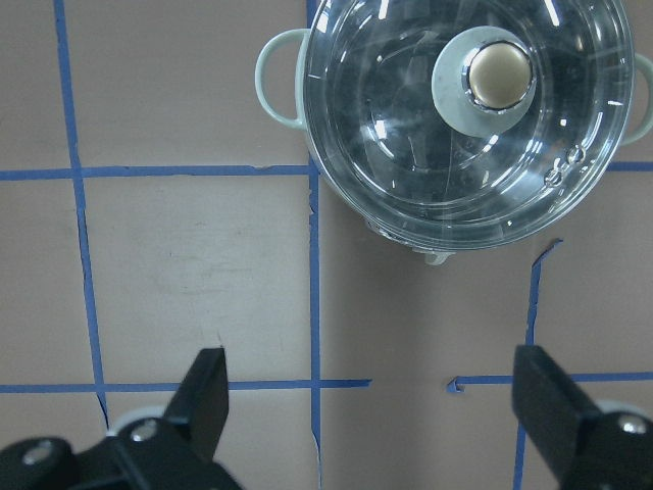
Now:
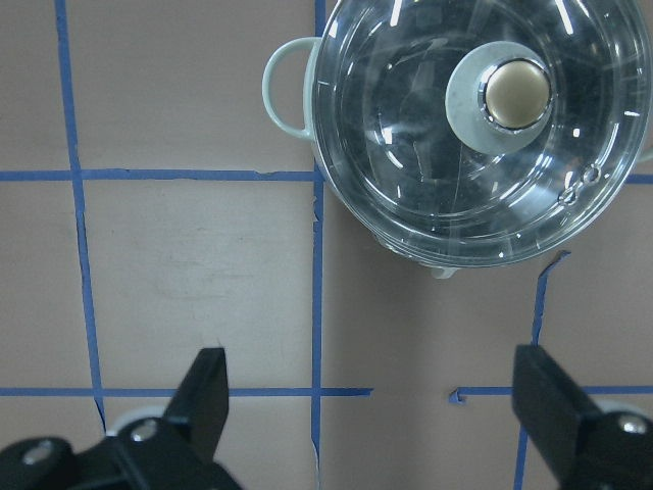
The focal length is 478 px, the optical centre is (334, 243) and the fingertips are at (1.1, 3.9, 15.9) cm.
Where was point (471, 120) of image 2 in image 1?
[457, 104]
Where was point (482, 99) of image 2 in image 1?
[466, 82]
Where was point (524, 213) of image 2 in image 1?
[515, 198]
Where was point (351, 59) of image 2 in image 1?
[342, 51]
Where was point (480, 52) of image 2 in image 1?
[463, 37]
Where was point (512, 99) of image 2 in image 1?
[495, 80]
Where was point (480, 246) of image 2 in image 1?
[472, 229]
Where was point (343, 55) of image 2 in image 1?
[332, 45]
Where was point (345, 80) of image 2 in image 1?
[335, 69]
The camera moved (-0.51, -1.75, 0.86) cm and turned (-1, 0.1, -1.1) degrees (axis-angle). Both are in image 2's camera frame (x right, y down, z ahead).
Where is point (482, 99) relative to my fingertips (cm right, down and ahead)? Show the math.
Match in image 1: (466, 82)
Lens distortion: small
With the camera's turn undone = (466, 82) rotated by (1, -0.1, 1.1) degrees = (469, 75)
Disparity in y = 75 - 99 = -24 px
Pixels from centre = 75 - 243 = -168 px
Depth = (focal length * move down - pixels from centre * move ahead) / disparity = (478 * (-1.75) - (-168) * 0.86) / (-24) = (-836.5 - (-144.48)) / (-24) = -692.02 / (-24) = 28.8 cm
Right of the camera = (x - centre x) * depth / focal length = (482 - 334) * 28.8 / 478 = 8.9 cm
Down from the camera = (y - centre y) * depth / focal length = (99 - 243) * 28.8 / 478 = -8.7 cm
Offset = (right, down, depth) - fingertips = (8.9, -8.7, 28.8) - (1.1, 3.9, 15.9) = (7.8, -12.6, 12.9) cm
Between the fingers? no
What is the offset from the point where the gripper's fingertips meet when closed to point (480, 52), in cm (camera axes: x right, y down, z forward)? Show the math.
Match in image 1: (463, 37)
Lens distortion: small
With the camera's turn undone = (463, 37) rotated by (1, -0.1, 1.1) degrees = (467, 30)
Disparity in y = 30 - 52 = -22 px
Pixels from centre = 30 - 243 = -213 px
Depth = (focal length * move down - pixels from centre * move ahead) / disparity = (478 * (-1.75) - (-213) * 0.86) / (-22) = (-836.5 - (-183.18)) / (-22) = -653.32 / (-22) = 29.7 cm
Right of the camera = (x - centre x) * depth / focal length = (480 - 334) * 29.7 / 478 = 9.1 cm
Down from the camera = (y - centre y) * depth / focal length = (52 - 243) * 29.7 / 478 = -11.9 cm
Offset = (right, down, depth) - fingertips = (9.1, -11.9, 29.7) - (1.1, 3.9, 15.9) = (8.0, -15.8, 13.8) cm
Between the fingers? no
